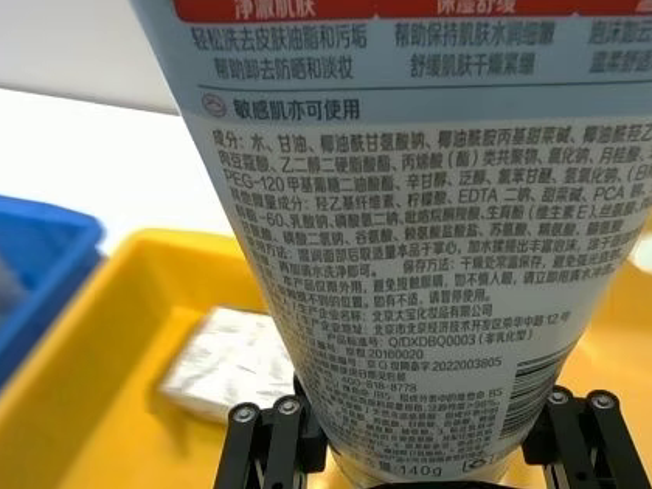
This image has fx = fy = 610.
Can you tell how far the marbled-paper wrapped block @ (224, 360) is from the camera (inches)? Round it. Answer in JSON. Answer: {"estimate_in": 13}
how much deeper in the frame is the point at (22, 463) than the point at (503, 154)
(Unit: inches) Round it. Answer in JSON. Answer: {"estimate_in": 10}
How far apart are the point at (617, 452) and the marbled-paper wrapped block @ (224, 360) in real space, point to point (inches)? Round it. Answer in JSON. Answer: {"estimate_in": 9}
The point at (617, 452) — depth (inches)? Round it. Answer in JSON. Answer: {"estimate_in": 5}
Say which is nearer to the lens: the point at (230, 128) or the point at (81, 440). Answer in JSON. Answer: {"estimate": "point at (230, 128)"}
Estimate how far the point at (81, 440) lies from the point at (573, 89) in the physical scene. (Unit: inches) Round it. Answer in JSON. Answer: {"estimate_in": 14}
Which one is closer to the lens, the point at (472, 471) or the point at (573, 89), in this image? Answer in JSON. Answer: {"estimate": "point at (573, 89)"}
